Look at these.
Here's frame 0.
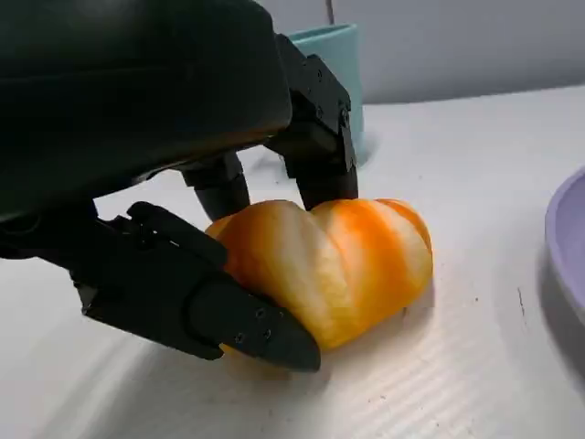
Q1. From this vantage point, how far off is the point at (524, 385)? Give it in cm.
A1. 10.7 cm

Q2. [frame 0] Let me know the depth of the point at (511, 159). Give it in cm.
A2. 21.6 cm

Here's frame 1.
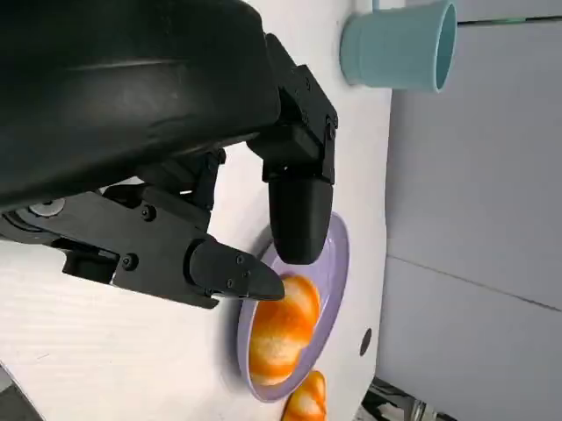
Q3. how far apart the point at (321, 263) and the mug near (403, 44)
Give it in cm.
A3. 22.6 cm

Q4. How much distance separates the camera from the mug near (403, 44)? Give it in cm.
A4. 28.0 cm

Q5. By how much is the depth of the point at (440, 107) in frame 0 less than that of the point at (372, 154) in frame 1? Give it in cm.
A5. 14.0 cm

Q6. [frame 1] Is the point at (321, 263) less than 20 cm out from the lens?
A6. nope

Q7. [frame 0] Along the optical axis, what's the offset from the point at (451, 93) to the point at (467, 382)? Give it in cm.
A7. -22.8 cm

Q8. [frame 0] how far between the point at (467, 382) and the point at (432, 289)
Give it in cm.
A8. 4.1 cm

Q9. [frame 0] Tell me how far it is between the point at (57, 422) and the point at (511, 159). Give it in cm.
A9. 25.8 cm

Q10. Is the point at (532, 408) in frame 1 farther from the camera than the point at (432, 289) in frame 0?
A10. yep

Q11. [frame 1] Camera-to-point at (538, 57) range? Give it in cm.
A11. 36.8 cm

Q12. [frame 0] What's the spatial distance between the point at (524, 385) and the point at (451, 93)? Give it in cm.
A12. 29.9 cm

